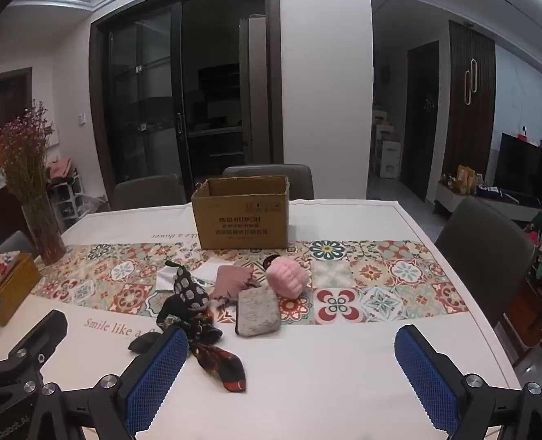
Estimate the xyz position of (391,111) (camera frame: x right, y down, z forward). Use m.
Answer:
(1.873, -1.816, 3.458)

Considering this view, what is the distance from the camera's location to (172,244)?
0.700 meters

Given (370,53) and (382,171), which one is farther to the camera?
(382,171)

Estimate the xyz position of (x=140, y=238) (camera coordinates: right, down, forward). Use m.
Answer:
(-0.432, 0.048, 0.753)

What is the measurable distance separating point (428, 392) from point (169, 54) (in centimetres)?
210.5

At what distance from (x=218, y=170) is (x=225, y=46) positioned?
76.85 inches

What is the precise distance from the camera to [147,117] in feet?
5.640

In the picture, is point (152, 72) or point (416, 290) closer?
point (416, 290)

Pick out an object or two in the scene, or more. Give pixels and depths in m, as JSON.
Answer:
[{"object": "open cardboard box", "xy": [242, 215], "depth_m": 0.599}, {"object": "grey pouch", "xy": [256, 313], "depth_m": 0.418}, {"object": "dark patterned scarf", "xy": [202, 331], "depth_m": 0.371}, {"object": "pink cloth", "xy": [232, 281], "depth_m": 0.487}]

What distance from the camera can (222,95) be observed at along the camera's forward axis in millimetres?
3491

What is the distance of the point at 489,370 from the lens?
24.6 centimetres

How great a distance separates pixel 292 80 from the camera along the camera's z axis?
1.448 metres

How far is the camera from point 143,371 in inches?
2.63

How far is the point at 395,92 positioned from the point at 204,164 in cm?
315.1

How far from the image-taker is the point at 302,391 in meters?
0.295

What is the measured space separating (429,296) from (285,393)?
360 millimetres

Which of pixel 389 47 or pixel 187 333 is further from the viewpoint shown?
pixel 389 47

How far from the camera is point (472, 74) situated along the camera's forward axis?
1.646 m
